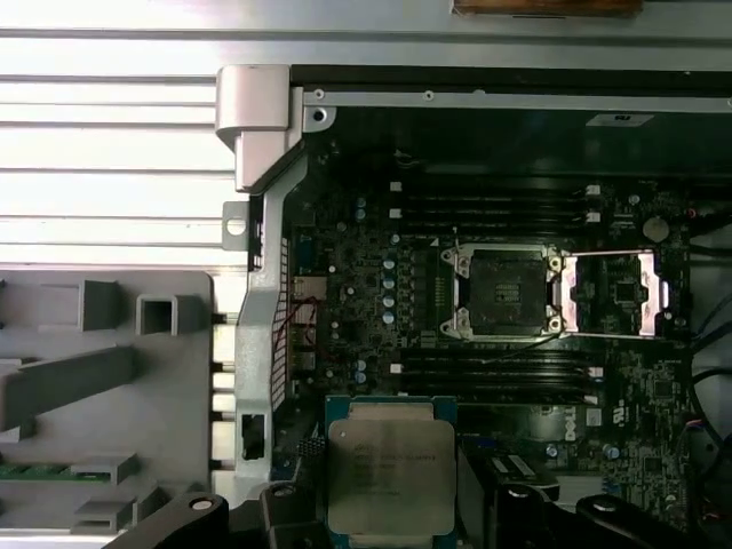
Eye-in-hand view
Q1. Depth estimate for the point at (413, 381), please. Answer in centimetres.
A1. roughly 34.4 cm

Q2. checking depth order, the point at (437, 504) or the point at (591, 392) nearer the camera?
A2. the point at (437, 504)

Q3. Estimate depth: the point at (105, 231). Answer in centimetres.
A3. roughly 37.4 cm

